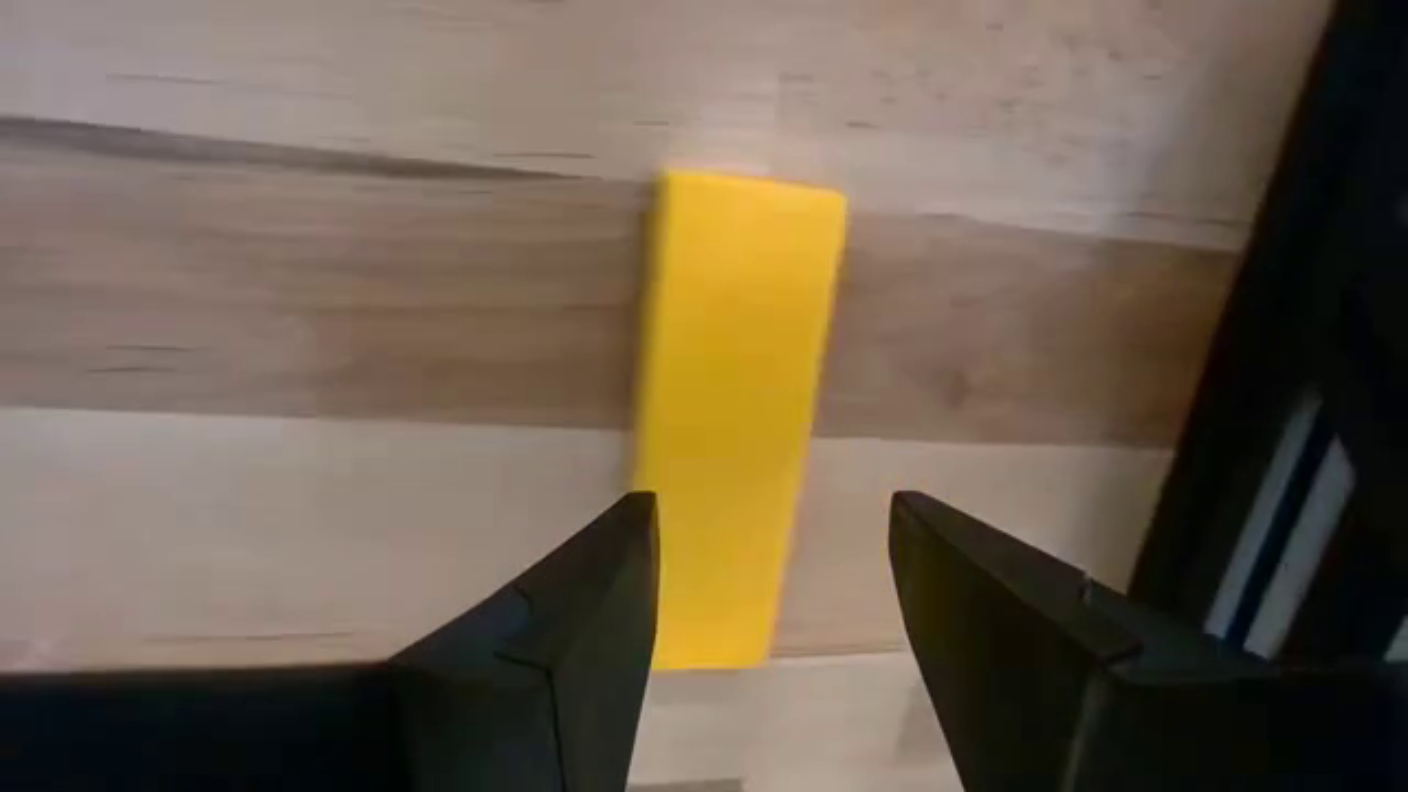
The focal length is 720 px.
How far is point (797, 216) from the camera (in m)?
0.120
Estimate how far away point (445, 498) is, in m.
0.132
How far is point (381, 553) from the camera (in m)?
0.134
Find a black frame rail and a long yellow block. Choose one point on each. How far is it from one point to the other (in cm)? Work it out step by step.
Black frame rail: pixel (1321, 443), depth ≈ 14.2 cm
Long yellow block: pixel (731, 375), depth ≈ 12.6 cm
Gap across the image ≈ 11.9 cm
Depth gap = 14.2 - 12.6 = 1.6 cm
Straight-line distance = √(gap across the image² + depth gap²) = √(11.9² + 1.6²) = 12.0 cm
